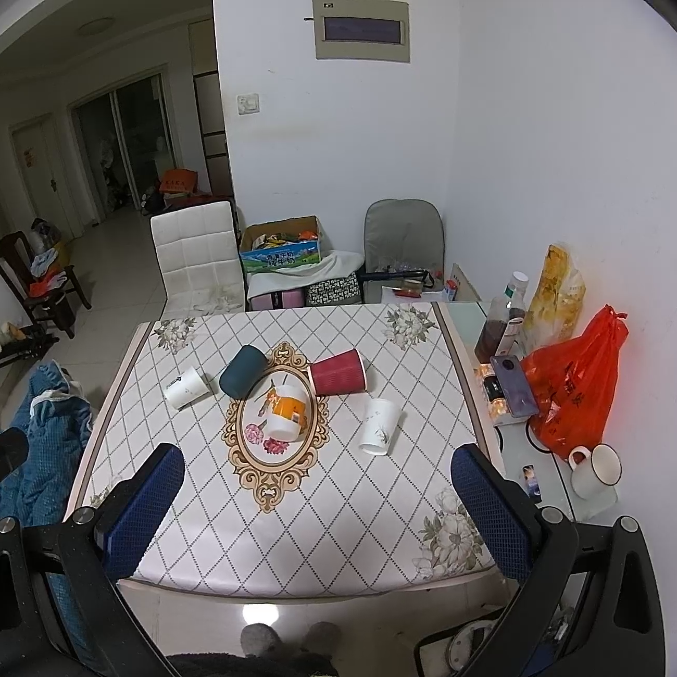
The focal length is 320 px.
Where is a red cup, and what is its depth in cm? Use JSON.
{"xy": [341, 374], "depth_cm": 64.0}
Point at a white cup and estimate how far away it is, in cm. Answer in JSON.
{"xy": [381, 414], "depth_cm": 57.0}
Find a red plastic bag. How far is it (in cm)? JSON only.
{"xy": [573, 377], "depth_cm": 48.0}
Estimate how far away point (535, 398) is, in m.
0.566
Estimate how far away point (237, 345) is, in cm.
79.8
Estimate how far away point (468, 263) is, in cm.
121.7
